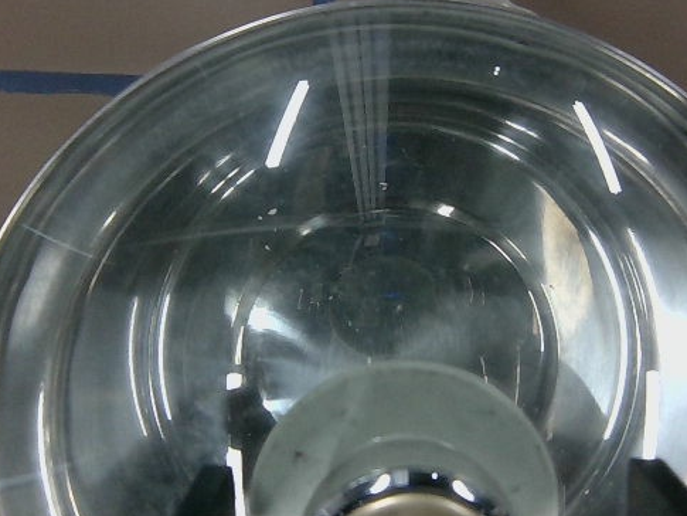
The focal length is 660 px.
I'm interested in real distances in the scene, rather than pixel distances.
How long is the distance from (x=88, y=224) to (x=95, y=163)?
18 mm

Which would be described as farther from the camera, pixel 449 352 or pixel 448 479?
pixel 449 352

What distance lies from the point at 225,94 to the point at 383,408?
9.1cm

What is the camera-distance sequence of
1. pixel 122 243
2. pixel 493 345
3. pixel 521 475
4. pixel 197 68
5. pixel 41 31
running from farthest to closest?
pixel 41 31 > pixel 493 345 > pixel 122 243 > pixel 197 68 > pixel 521 475

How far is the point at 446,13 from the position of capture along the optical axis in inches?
6.42

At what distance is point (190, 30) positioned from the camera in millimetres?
299

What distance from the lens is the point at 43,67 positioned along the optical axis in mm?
304

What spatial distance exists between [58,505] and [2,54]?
0.210 meters

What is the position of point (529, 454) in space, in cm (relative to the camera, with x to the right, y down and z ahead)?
(4.1, 4.3, 14.5)

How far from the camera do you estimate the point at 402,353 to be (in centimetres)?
26.6

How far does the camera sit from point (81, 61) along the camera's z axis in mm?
303

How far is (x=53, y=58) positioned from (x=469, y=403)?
10.13 inches

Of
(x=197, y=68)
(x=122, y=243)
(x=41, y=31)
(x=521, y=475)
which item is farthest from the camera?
(x=41, y=31)

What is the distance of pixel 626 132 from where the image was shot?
17.5cm

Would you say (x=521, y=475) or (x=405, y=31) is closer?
(x=521, y=475)

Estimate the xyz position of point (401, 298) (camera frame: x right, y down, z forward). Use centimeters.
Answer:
(2.3, 1.6, 26.2)

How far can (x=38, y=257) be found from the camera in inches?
6.92

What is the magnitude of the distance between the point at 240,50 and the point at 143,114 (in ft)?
0.096

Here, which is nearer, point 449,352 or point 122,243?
point 122,243

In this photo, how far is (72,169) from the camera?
0.168 m

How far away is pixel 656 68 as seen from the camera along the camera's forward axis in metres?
0.291

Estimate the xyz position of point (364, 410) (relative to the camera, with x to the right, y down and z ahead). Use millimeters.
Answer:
(5, 33, 142)

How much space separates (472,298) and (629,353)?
61 millimetres
